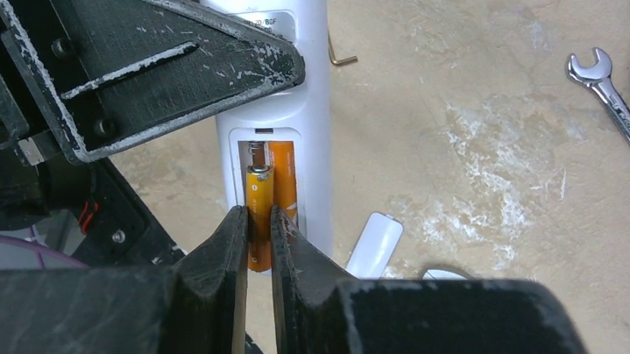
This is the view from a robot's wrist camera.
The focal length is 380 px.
Seen from the wrist camera, the chrome spanner at [592, 77] is offset from the fingertips by 0.226 metres right.
Ignoring sideways offset, the chrome spanner at [592, 77] is ahead of the fingertips along the gripper's axis by 0.129 metres.
